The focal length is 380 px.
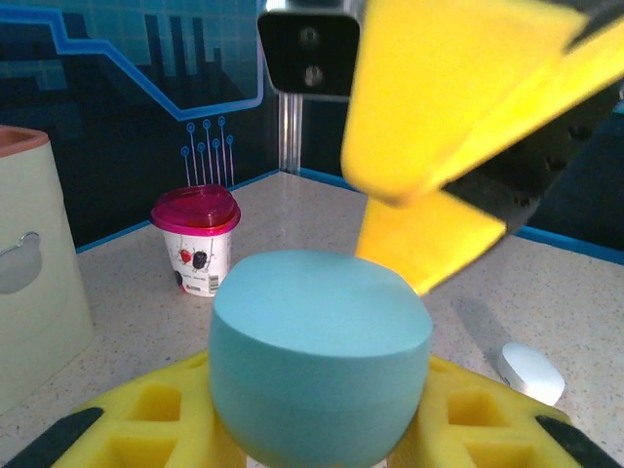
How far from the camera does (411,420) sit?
0.202 ft

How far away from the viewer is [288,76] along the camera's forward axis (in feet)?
0.544

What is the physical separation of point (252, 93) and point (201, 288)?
47.6 cm

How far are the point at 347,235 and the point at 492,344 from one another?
0.881ft

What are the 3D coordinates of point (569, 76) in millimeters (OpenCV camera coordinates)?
(44, -27, 64)

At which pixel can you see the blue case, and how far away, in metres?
(322,351), 0.050 metres

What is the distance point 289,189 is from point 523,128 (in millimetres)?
698

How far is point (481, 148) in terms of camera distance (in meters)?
0.066

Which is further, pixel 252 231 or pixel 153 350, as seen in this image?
pixel 252 231

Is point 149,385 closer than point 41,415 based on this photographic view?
Yes

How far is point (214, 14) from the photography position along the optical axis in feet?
2.094

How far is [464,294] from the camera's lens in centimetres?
47.2

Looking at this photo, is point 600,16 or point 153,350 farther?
point 153,350

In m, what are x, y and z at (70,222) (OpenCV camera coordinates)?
(-0.346, -0.015, 0.540)

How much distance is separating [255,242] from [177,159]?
22.9 cm

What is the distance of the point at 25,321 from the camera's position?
30.0 cm

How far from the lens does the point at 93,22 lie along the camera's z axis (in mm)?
490

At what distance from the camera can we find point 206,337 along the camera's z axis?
38.8 centimetres
